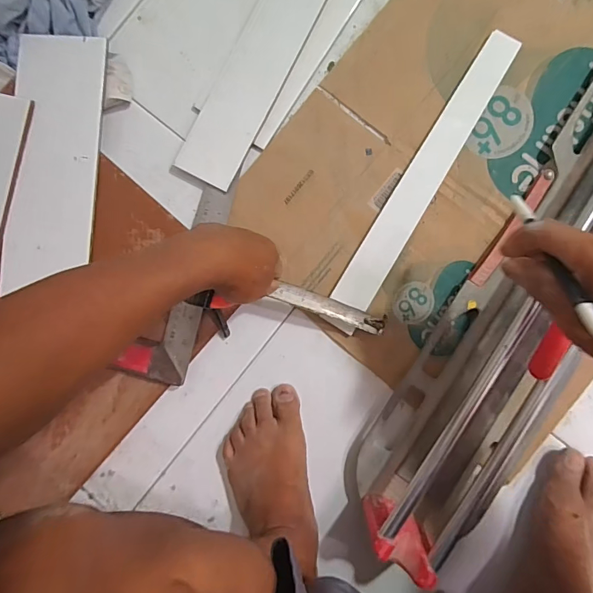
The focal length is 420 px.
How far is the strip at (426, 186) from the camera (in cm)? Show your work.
Opposite edges: (508, 35), (345, 305)
Real size ≈ 37.1 cm
Apparent size = √((508 − 345)² + (305 − 35)²) = 315 px
Depth = focal length × real size / apparent size = 420 × 37.1 / 315 = 49.5 cm
